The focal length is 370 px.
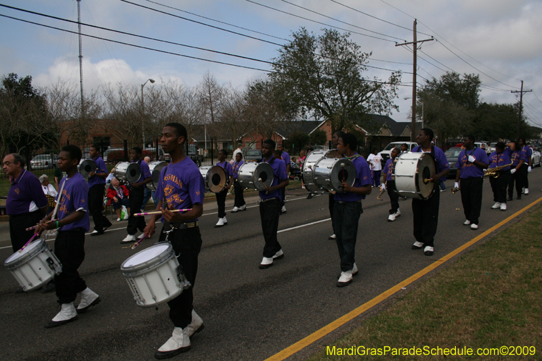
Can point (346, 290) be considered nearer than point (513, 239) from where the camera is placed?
Yes

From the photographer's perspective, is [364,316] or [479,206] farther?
[479,206]

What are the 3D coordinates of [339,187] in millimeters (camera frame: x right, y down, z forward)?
(936, 102, 5109)

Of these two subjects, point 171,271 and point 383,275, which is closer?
point 171,271

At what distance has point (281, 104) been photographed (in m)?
34.3

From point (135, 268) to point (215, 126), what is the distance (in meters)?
31.2

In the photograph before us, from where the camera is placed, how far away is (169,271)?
324 centimetres

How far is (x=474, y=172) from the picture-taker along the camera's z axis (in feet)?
27.5

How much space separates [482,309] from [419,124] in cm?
6314

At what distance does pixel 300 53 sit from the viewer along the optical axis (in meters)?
33.5

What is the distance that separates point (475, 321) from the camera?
3750 mm

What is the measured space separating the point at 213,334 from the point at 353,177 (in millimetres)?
2748

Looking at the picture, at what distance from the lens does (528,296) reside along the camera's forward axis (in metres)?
4.27

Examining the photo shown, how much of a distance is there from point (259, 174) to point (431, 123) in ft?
199

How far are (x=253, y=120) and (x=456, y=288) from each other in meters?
27.1

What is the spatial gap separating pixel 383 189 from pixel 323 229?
6.14 feet

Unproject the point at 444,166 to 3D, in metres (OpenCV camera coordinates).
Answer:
(3.04, -0.25, 6.53)

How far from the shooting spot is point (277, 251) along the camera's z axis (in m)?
6.38

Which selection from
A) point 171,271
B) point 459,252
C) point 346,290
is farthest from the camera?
point 459,252

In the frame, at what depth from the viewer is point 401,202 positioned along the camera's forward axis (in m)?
12.6

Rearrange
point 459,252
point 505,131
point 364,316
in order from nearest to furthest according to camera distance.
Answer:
point 364,316
point 459,252
point 505,131

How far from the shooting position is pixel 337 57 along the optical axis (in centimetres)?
3291

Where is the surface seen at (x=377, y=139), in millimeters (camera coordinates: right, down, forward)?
(15761, -6104, 54906)
